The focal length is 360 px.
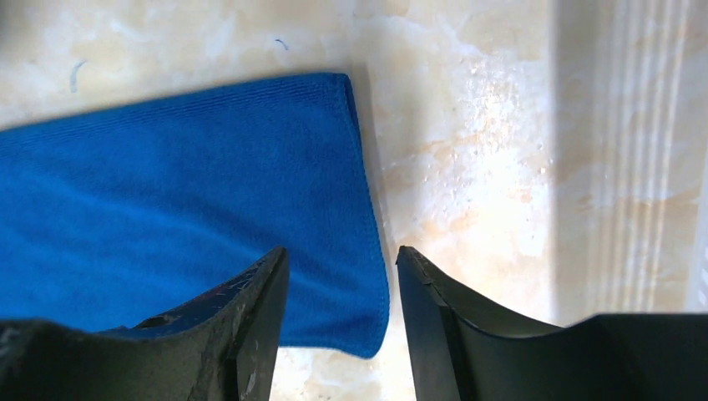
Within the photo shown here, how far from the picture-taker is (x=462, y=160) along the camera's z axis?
0.168 meters

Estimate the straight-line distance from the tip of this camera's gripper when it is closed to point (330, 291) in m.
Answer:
0.062

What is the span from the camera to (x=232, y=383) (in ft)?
0.251

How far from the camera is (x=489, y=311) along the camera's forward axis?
80mm

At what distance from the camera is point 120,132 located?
184 mm

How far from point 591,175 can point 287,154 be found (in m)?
0.142

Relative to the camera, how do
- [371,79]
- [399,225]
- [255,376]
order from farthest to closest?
[399,225] → [371,79] → [255,376]

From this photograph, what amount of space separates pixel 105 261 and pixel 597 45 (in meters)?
0.274

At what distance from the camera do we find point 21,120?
190 millimetres

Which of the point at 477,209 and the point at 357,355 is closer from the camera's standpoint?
the point at 477,209

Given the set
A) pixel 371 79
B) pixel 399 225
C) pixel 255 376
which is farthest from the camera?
pixel 399 225

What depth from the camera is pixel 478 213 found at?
17.6 centimetres

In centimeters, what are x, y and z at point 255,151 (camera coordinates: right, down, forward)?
(-4.9, -2.5, 17.9)

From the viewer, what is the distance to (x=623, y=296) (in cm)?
18.2

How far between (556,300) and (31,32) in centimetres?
29.4

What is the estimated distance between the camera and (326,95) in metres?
0.164

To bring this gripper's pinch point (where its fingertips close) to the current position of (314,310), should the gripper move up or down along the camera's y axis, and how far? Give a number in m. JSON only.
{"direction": "down", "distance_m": 0.042}

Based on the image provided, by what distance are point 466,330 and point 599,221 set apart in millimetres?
141

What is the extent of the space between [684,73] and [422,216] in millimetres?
120

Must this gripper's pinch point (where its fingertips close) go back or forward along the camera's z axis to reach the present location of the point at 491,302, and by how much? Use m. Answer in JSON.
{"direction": "back", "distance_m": 0.061}

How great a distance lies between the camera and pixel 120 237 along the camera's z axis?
0.207 metres

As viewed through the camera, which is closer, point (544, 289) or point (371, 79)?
point (371, 79)

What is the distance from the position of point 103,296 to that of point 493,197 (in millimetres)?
237

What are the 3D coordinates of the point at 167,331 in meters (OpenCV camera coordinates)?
(-0.034, 0.023, 0.065)

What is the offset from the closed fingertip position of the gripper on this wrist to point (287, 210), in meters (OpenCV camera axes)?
(-0.031, -0.017, 0.040)

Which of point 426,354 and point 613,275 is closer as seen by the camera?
point 426,354

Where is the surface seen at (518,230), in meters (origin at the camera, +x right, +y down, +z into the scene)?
(0.081, 0.013, 0.177)
